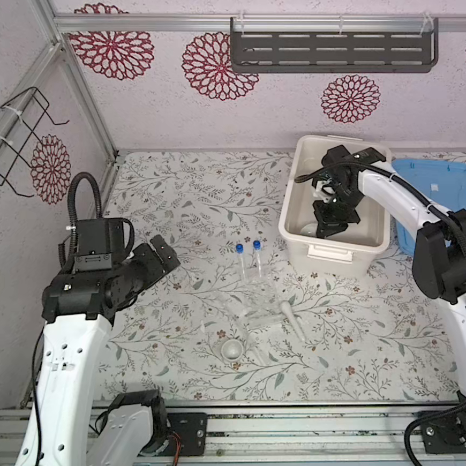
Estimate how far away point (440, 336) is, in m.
0.88
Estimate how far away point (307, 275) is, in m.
0.97
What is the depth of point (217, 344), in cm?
86.6
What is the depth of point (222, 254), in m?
1.01
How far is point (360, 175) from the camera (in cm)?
74.0
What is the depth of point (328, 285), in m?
0.96
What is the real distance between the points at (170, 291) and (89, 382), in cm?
50.0
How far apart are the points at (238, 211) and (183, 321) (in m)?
0.33
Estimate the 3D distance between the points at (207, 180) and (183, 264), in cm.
27.9
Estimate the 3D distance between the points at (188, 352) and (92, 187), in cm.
42.3
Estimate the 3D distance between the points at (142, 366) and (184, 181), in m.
0.51
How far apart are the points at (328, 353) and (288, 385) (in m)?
0.11
